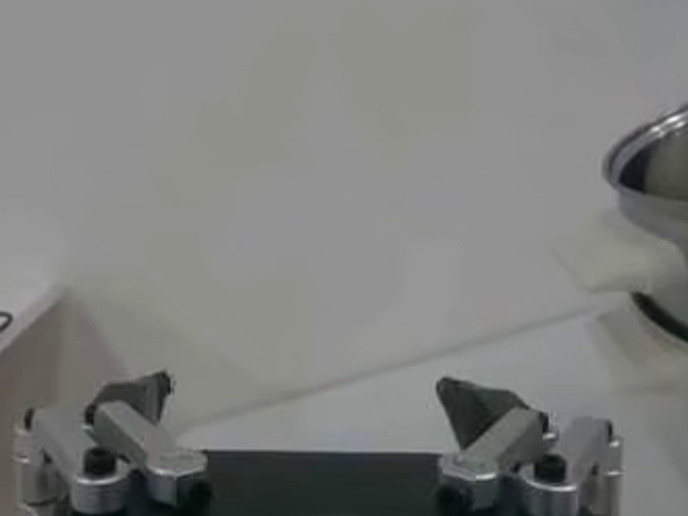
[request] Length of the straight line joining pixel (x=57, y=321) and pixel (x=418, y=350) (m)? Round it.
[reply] 0.39 m
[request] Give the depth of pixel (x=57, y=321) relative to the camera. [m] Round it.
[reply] 0.72 m
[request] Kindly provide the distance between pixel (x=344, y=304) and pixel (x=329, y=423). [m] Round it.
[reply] 0.12 m
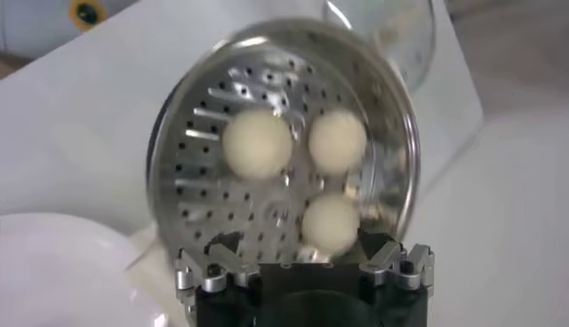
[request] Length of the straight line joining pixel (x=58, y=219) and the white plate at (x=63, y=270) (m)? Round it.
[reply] 0.07 m
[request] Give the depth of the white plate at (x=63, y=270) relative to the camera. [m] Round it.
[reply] 0.38 m
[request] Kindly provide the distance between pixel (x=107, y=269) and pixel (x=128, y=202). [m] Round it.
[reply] 0.09 m
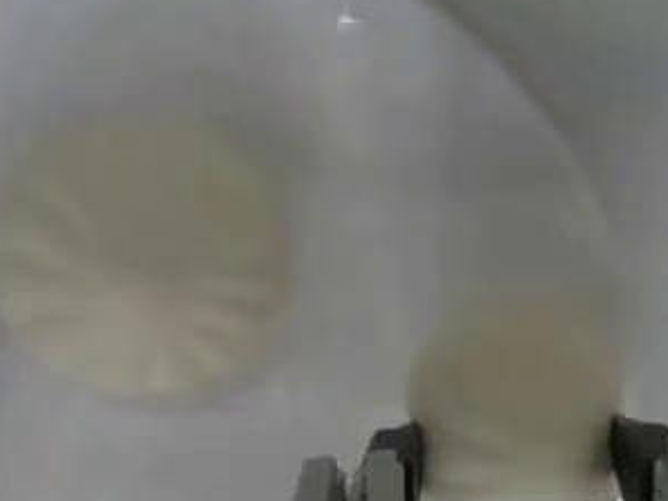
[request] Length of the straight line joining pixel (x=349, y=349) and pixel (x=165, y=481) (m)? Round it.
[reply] 0.08 m
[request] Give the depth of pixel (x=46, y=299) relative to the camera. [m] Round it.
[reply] 0.26 m
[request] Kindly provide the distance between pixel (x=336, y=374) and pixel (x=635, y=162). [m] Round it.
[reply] 0.14 m
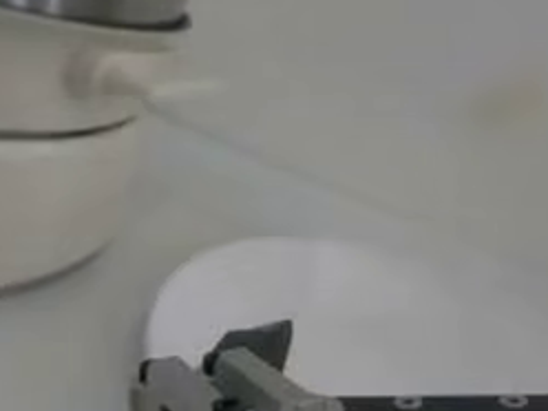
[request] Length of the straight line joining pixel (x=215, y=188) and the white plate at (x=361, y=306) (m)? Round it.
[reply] 0.19 m
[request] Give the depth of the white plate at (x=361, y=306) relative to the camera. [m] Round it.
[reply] 0.49 m
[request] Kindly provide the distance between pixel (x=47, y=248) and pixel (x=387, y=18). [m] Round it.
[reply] 0.42 m
